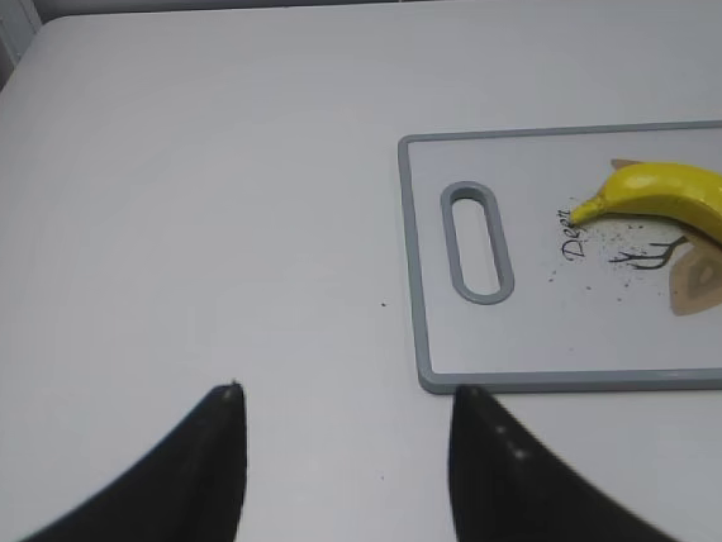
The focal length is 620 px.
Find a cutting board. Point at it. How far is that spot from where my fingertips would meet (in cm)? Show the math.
Where the fingertips would meet: at (348, 435), depth ≈ 12.0 cm
Cutting board: at (574, 317), depth ≈ 38.7 cm
Forward = object depth - fingertip depth = 38.7 - 12.0 = 26.7 cm
Right of the fingertips ≈ 14.5 cm
Down from the fingertips ≈ -0.2 cm
Total distance = √(forward² + right² + down²) = √(26.7² + 14.5² + (-0.2)²) = 30.4 cm
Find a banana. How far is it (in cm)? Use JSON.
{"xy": [694, 196], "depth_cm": 40.8}
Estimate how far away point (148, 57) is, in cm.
60.7
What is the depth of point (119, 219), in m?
0.47
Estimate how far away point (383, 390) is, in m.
0.37
